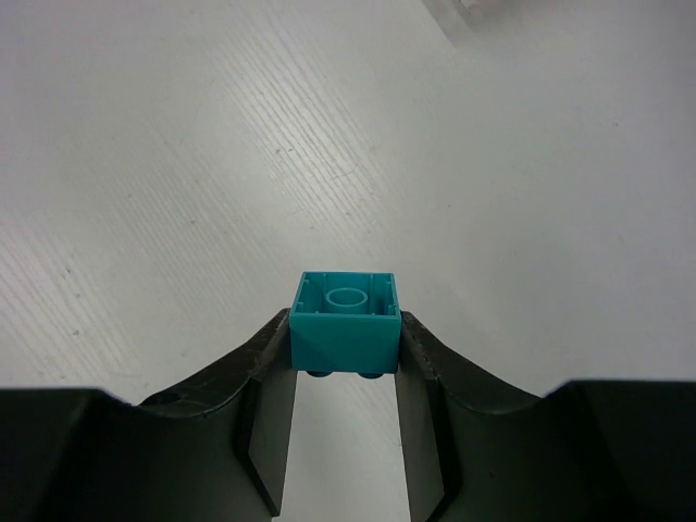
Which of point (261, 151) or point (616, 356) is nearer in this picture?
point (261, 151)

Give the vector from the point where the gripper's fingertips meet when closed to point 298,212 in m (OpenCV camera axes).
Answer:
(-0.028, -0.050, 0.115)

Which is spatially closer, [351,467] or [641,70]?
[351,467]

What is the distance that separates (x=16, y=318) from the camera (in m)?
0.233

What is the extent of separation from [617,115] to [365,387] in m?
0.266

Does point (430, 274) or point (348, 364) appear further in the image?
point (430, 274)

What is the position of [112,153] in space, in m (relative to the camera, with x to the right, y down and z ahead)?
(-0.137, -0.062, 0.251)

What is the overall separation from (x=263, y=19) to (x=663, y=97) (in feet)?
0.976

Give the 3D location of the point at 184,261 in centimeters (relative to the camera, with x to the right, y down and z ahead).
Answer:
(-9.3, 0.1, 25.0)

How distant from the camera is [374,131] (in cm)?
27.9

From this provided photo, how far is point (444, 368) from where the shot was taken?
91 mm

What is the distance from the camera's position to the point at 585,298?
28.7 cm

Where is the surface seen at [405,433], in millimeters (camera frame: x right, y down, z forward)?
(16, 46, 114)

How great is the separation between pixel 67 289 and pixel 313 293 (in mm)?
172

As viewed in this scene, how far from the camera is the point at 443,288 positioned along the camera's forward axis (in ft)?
0.894

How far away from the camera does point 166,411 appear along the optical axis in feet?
0.209

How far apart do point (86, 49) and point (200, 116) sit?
0.079m

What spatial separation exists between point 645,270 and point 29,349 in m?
0.392

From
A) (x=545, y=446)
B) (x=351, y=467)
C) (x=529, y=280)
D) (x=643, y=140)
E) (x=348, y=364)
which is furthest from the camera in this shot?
(x=643, y=140)

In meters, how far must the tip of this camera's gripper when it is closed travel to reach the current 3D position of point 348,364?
0.024

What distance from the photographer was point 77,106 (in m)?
0.252

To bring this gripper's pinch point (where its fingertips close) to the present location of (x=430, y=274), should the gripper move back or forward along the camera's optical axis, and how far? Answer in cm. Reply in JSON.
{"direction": "forward", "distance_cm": 12.4}

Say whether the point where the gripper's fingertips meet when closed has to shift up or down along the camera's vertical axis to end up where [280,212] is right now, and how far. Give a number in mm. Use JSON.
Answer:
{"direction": "up", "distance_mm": 49}

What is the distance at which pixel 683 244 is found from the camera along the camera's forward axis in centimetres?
30.5

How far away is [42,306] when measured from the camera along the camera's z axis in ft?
0.773

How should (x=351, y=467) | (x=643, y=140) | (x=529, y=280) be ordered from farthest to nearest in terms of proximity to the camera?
(x=643, y=140)
(x=529, y=280)
(x=351, y=467)

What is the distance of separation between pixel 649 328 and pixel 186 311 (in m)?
0.306
